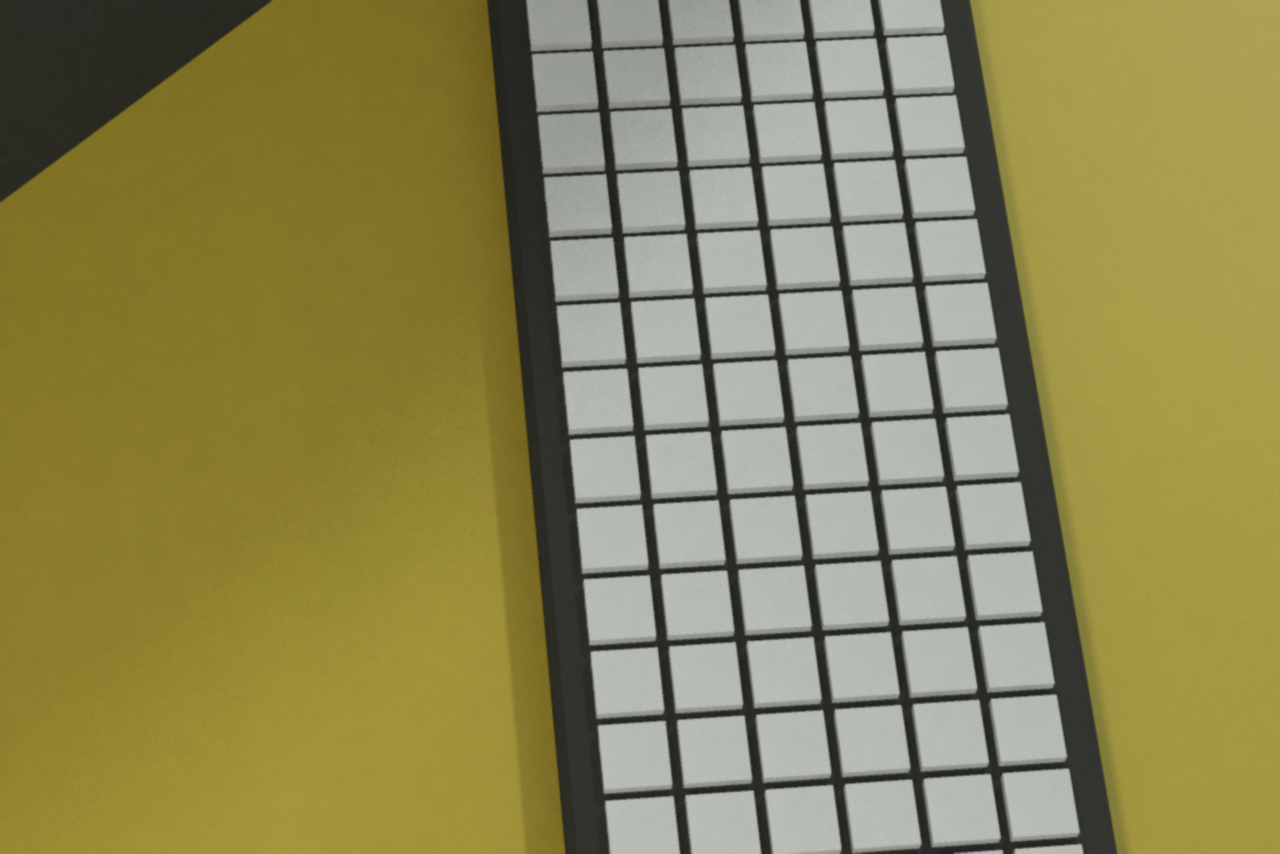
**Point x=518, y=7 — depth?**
Roughly 84.9cm from the viewpoint.

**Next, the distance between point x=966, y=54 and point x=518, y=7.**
approx 12.1cm

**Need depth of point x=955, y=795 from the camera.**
75.3cm or so.

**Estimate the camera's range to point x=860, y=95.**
The depth is 84.3cm.

